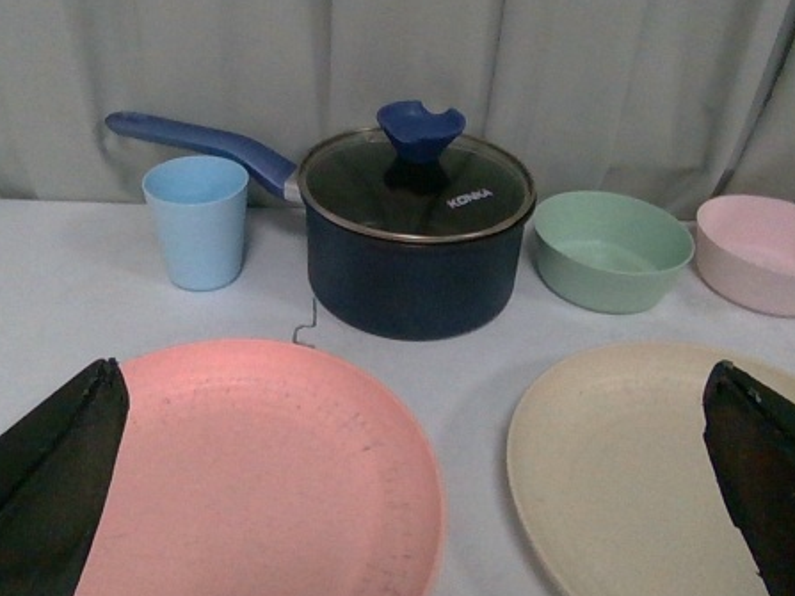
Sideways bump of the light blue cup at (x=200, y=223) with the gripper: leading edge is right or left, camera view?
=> left
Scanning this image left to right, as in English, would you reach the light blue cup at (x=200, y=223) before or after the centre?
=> before
